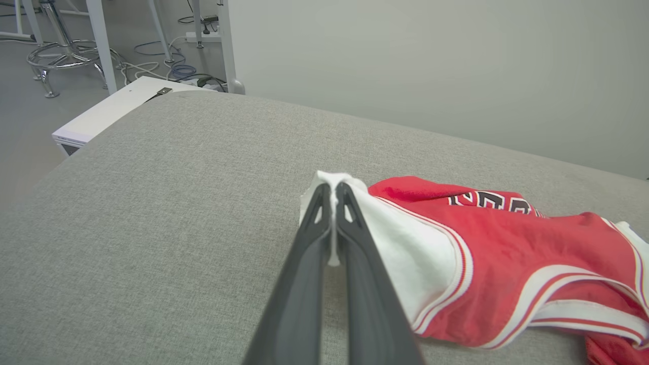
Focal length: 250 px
Input: I'm trying to figure out how much farther back the point at column 549, row 57 is than the point at column 498, row 338. Any idea?
Options: 31.3 cm | 54.4 cm
Output: 31.3 cm
Input: What's the spatial distance between the point at column 512, row 116 and the point at column 549, row 57?
Options: 7.5 cm | 13.9 cm | 25.6 cm | 4.1 cm
Output: 13.9 cm
Input: How far does the point at column 69, row 41 lie from the point of view of this shot?
Options: 52.4 cm | 16.5 cm | 93.4 cm | 29.4 cm
Output: 93.4 cm
Input: In terms of distance to the camera, which is greater: the point at column 320, row 138 or the point at column 512, row 116?
Options: the point at column 320, row 138 | the point at column 512, row 116
Output: the point at column 512, row 116
Input: How far does the point at column 486, row 107 sit from the point at column 498, row 338?
Options: 55.9 cm | 111.9 cm
Output: 55.9 cm
